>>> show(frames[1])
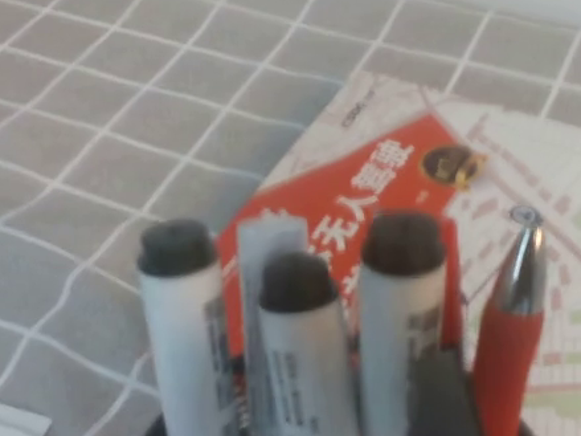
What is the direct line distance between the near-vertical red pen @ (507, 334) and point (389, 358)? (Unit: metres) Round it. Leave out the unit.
0.02
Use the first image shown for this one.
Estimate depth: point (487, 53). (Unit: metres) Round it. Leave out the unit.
0.43
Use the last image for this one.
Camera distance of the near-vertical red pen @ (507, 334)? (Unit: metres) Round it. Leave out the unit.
0.15
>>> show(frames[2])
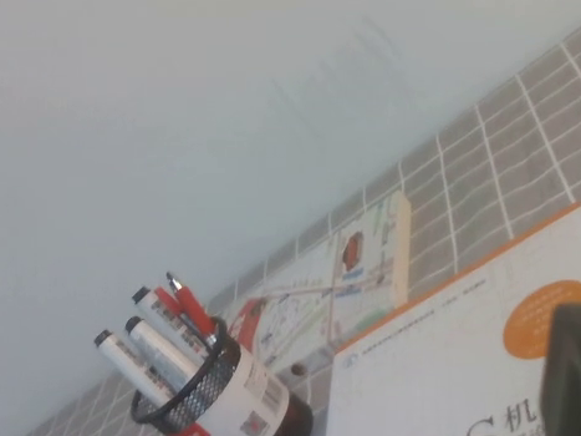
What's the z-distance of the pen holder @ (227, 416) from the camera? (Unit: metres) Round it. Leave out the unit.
0.51
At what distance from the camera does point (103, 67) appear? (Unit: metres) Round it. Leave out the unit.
0.80
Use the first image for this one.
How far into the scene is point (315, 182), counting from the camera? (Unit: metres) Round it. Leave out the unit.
0.35
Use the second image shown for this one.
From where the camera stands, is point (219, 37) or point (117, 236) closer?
point (219, 37)
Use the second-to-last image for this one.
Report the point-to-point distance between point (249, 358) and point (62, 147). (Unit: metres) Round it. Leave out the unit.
0.26
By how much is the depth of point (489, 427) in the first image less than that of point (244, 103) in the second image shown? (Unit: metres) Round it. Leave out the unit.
0.64
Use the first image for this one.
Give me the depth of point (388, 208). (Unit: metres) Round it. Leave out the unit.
0.33
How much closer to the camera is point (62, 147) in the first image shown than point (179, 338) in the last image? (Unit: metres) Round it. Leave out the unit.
0.14
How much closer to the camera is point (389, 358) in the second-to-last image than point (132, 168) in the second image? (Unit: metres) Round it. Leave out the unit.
0.70
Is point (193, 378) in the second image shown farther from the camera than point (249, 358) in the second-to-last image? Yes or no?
Yes.
